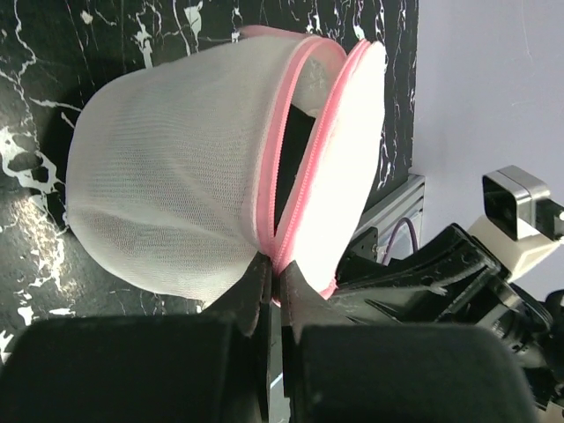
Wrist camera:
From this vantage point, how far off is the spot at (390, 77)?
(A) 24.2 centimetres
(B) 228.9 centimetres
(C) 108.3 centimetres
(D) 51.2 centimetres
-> D
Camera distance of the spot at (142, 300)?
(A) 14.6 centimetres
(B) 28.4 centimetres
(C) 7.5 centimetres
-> B
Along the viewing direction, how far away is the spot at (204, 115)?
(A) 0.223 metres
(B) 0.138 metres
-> B
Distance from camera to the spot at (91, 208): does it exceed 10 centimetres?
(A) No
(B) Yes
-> B
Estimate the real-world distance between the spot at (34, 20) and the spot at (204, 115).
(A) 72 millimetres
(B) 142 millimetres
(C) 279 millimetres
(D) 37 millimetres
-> B
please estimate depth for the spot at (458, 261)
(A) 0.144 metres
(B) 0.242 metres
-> B
